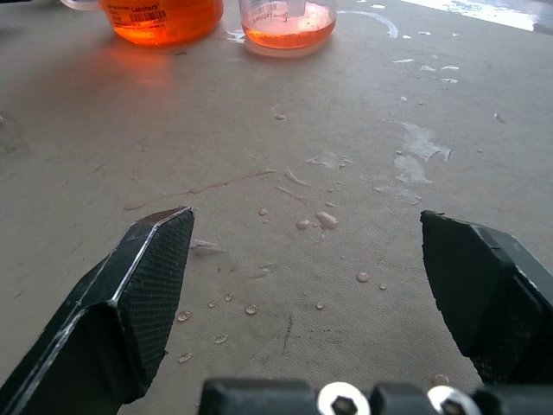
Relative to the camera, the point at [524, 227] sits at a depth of 5.2 inches.
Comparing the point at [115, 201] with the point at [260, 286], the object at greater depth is the point at [115, 201].
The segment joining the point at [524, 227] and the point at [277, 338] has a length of 4.1 inches.
